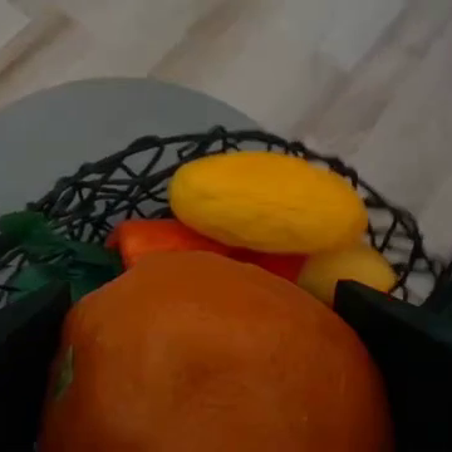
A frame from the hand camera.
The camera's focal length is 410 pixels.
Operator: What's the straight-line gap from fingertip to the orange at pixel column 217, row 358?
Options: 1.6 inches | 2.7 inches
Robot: 1.6 inches
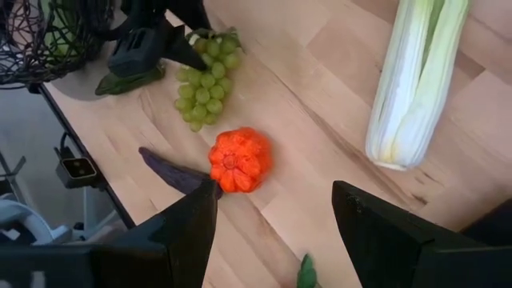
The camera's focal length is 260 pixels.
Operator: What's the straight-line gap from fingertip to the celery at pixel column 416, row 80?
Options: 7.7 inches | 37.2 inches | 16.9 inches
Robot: 7.7 inches
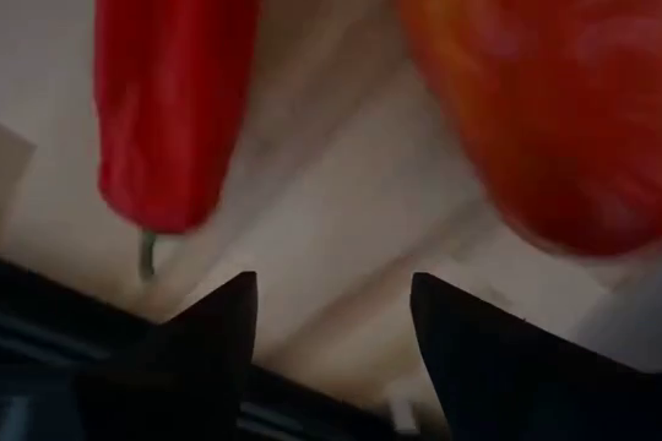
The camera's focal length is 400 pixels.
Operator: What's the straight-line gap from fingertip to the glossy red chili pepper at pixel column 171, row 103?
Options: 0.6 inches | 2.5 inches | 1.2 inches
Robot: 2.5 inches
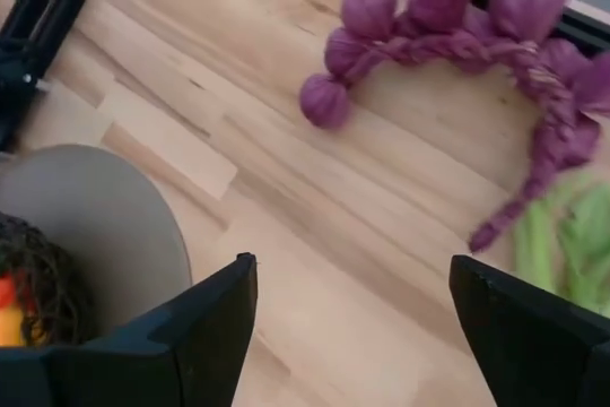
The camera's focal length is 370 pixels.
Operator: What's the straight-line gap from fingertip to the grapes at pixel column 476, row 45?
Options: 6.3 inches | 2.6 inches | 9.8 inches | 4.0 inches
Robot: 9.8 inches
